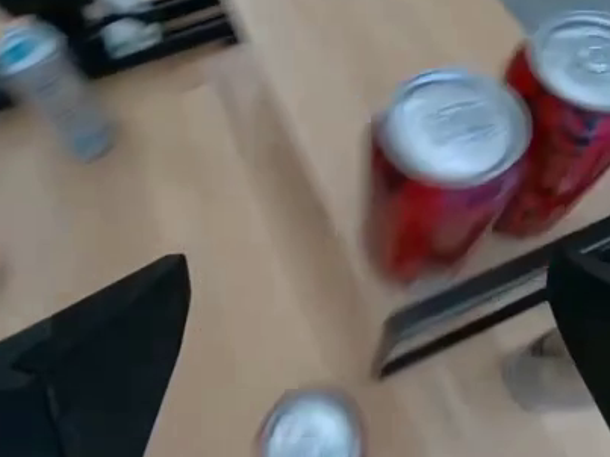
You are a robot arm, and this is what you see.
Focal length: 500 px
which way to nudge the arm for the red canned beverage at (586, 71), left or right right
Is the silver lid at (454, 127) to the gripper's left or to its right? right
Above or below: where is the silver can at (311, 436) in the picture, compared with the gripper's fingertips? below
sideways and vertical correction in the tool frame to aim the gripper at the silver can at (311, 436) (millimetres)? 18 mm left; 161 mm down
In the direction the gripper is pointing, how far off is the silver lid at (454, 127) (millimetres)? approx. 90 mm
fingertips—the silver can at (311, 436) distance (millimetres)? approx. 198 mm
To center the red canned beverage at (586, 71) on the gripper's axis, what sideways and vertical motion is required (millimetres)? 94 mm right; 36 mm up
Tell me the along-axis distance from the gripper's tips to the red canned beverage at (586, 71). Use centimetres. approx. 10.6 cm
